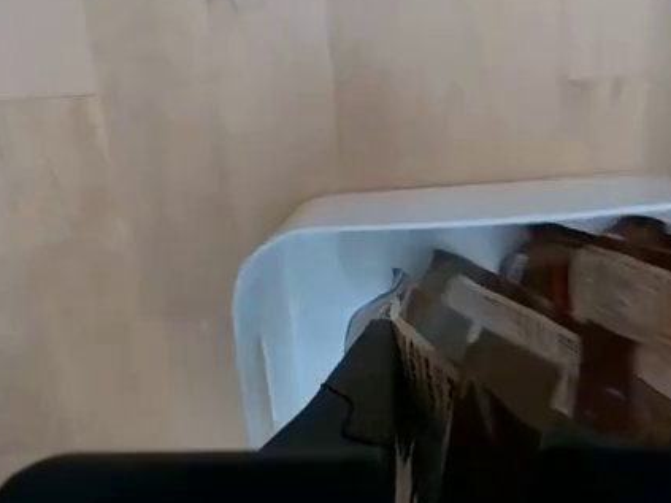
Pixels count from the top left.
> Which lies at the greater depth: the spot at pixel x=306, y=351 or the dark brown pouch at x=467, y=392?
spot at pixel x=306, y=351
